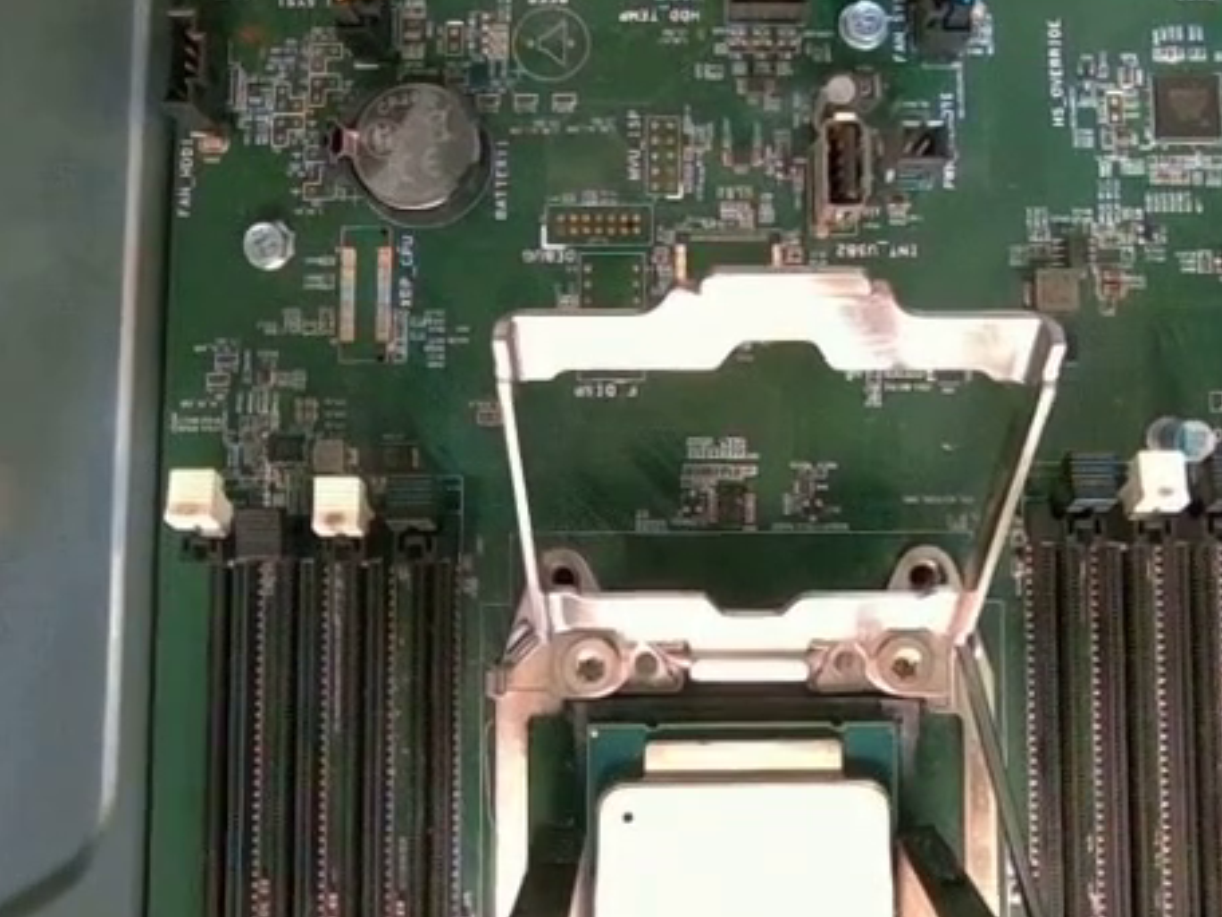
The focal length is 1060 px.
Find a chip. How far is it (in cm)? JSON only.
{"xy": [1188, 95], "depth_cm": 16.8}
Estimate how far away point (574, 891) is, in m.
0.13
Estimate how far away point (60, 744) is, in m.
0.14
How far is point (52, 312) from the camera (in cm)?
14.0
